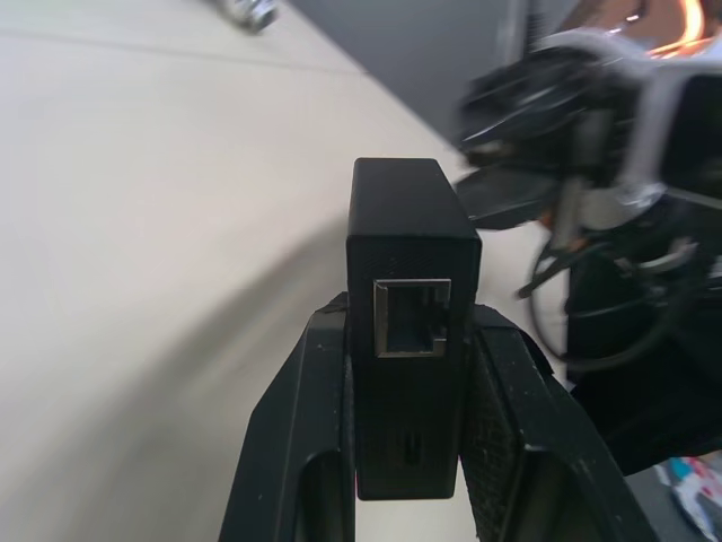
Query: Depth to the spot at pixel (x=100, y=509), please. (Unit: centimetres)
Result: About 11.6 centimetres from the camera.
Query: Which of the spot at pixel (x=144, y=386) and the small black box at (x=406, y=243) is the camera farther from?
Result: The spot at pixel (x=144, y=386), I'd say.
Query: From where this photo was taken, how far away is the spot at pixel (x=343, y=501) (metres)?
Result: 0.062 metres or so.
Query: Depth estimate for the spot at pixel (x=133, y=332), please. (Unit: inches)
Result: The depth is 6.1 inches.
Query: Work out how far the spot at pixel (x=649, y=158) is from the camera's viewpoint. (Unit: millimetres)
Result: That's 163 millimetres.
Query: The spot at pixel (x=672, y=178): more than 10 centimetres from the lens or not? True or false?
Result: true
